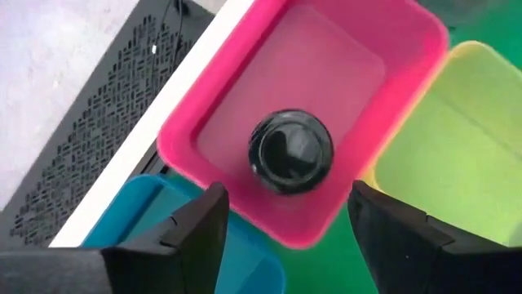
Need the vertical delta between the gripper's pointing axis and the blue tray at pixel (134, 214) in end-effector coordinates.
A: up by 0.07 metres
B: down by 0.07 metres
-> B
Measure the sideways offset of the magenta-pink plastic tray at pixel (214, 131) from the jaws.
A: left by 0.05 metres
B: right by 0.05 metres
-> A
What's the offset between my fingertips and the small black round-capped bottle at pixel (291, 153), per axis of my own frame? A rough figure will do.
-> right by 0.00 metres, then up by 0.01 metres, then forward by 0.03 metres
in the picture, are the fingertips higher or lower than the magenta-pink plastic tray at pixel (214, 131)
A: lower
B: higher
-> A
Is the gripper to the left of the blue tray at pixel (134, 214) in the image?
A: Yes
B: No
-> B
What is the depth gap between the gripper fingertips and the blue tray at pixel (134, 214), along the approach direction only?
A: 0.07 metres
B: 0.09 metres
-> B
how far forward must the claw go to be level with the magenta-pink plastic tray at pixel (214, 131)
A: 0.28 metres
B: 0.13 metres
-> B
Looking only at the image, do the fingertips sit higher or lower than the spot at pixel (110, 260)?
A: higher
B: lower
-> A
